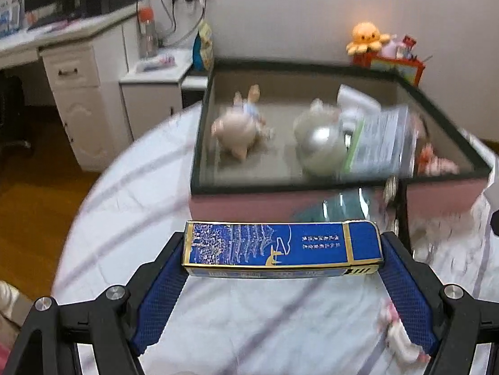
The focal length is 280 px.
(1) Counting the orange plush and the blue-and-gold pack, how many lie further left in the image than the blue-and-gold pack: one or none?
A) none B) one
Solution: A)
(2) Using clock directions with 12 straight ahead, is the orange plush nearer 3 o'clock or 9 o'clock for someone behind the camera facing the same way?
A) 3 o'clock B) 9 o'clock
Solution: A)
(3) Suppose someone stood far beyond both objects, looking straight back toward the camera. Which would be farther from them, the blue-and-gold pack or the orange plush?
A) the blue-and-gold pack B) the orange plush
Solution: A)
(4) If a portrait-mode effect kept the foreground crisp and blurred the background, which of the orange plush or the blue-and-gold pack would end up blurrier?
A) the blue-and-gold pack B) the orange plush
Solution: B)
